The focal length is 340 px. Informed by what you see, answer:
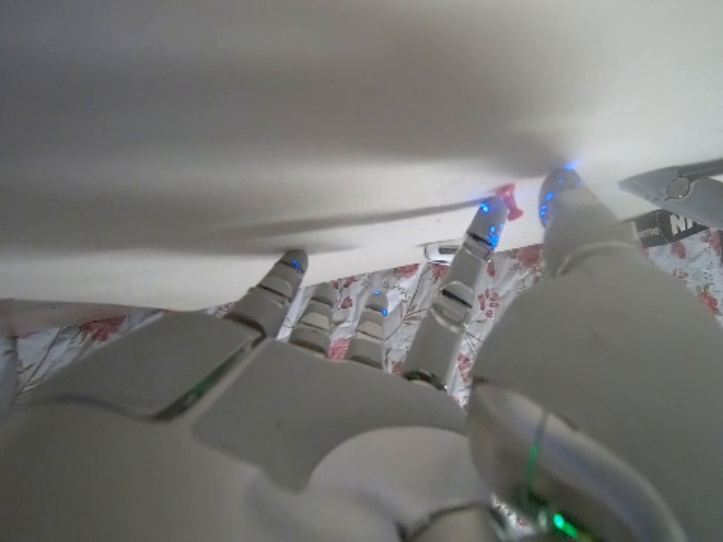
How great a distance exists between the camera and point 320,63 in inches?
2.64

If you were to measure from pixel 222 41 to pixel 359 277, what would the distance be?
0.59 m

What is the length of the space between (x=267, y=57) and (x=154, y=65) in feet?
0.06

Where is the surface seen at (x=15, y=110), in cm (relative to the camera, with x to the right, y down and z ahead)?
(-6.1, -2.6, 7.3)

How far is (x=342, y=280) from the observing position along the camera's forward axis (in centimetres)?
64.5

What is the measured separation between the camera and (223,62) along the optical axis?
6.5 cm

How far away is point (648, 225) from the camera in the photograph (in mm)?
391

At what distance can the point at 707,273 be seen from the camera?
755 mm

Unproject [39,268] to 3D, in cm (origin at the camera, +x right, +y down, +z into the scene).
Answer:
(-14.1, 0.0, 17.7)

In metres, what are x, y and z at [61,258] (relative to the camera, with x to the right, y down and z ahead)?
(-0.125, -0.004, 0.165)

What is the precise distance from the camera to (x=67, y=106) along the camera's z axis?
7.2cm

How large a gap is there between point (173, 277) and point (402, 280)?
0.46 m

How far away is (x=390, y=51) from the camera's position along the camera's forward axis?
0.07 metres

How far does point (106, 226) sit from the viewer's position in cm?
13.6

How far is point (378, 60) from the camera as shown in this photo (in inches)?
2.67
